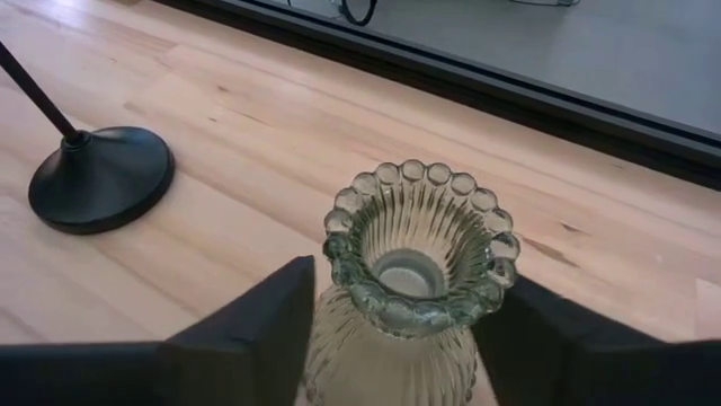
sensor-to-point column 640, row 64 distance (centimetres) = 174
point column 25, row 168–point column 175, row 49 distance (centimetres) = 13
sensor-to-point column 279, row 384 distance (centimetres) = 7
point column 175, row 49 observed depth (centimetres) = 27
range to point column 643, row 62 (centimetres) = 176
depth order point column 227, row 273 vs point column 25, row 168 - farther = point column 25, row 168
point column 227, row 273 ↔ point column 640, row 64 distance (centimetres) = 224
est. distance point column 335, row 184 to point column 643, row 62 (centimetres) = 220
